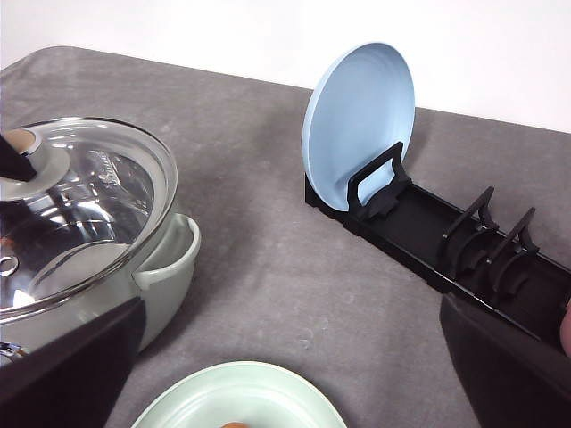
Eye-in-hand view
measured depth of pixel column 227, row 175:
60 centimetres
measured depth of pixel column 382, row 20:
64 centimetres
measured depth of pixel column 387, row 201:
53 centimetres
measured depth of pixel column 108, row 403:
9 centimetres
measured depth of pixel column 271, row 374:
37 centimetres
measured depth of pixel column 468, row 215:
44 centimetres
